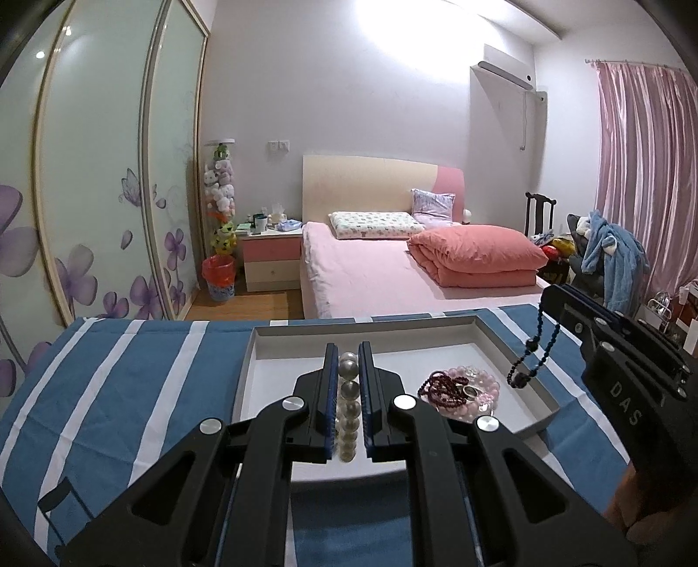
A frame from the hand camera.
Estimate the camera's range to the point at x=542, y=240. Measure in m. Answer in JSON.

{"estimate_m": 2.00}

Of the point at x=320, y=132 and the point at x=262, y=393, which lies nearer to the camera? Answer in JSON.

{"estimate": "point at x=262, y=393"}

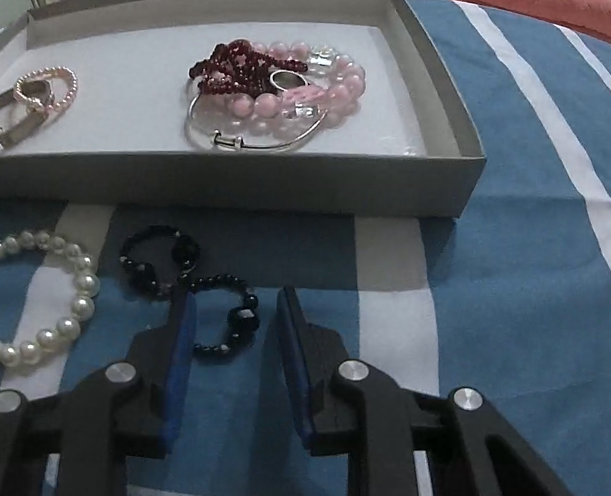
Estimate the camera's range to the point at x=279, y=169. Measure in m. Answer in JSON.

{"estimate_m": 0.13}

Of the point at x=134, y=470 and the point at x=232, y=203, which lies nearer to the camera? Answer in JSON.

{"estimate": "point at x=134, y=470"}

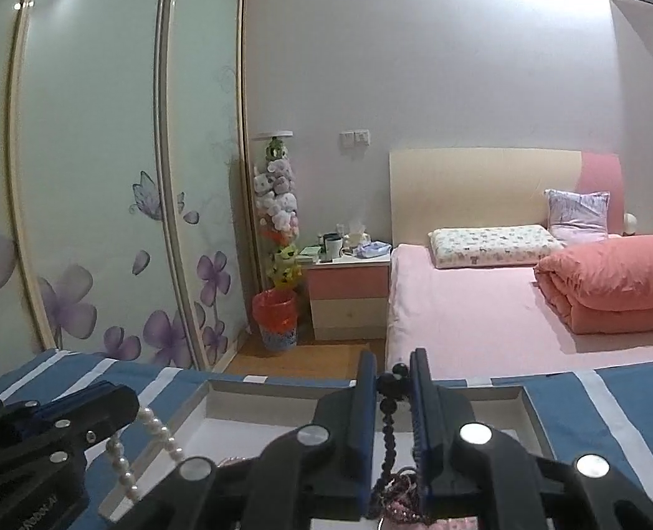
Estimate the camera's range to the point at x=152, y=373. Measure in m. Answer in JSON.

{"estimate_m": 0.47}

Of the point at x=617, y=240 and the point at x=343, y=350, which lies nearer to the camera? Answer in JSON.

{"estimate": "point at x=617, y=240"}

